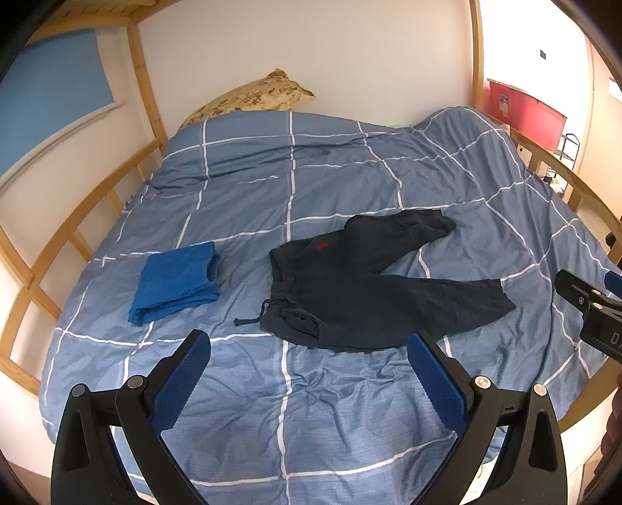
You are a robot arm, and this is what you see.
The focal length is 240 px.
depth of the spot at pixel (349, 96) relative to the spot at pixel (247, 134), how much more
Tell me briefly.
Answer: 0.227 meters more distance.
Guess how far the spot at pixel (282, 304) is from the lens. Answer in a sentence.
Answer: It's about 0.424 meters away.
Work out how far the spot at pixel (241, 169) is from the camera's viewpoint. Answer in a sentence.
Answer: It's 0.813 meters away.
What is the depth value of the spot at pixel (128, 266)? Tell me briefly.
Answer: 0.555 meters from the camera.
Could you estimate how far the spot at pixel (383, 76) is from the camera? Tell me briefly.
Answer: About 0.908 meters from the camera.
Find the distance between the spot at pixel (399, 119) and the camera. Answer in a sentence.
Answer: It's 1.068 meters away.
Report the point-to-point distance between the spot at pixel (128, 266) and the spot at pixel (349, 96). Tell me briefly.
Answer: roughly 1.224 meters
